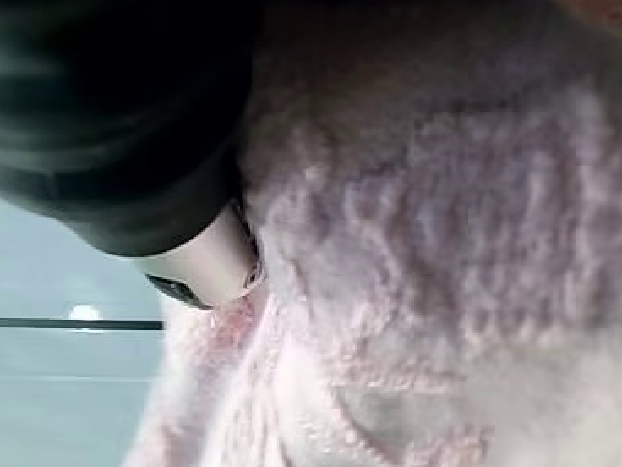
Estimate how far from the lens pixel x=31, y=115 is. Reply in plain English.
It's 7.3 centimeters away.

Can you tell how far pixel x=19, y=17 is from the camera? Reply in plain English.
Looks like 6.4 centimeters.

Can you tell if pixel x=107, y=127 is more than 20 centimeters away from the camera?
No.

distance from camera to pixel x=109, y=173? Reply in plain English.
It's 7.4 centimeters away.

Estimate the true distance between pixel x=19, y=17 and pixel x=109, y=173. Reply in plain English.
roughly 2.0 centimeters

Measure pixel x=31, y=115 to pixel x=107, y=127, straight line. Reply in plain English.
I'd say 1.0 centimeters.

